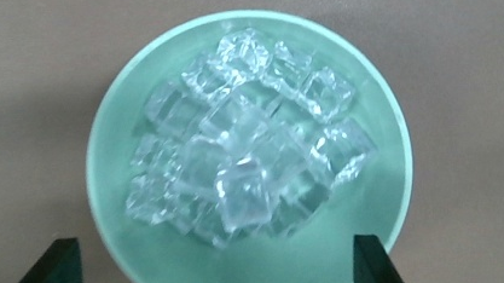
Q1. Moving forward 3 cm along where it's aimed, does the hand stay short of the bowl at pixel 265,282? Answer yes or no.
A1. Yes

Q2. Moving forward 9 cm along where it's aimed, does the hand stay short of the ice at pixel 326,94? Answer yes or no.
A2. No

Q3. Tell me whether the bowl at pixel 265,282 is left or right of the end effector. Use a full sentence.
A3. From the hand's current position, the bowl at pixel 265,282 is to the right.

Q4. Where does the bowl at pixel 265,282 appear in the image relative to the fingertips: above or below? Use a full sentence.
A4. In the image, the bowl at pixel 265,282 is below the fingertips.

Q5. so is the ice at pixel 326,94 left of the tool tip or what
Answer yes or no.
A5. No

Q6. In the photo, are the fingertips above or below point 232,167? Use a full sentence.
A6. In the photo, the fingertips are below point 232,167.

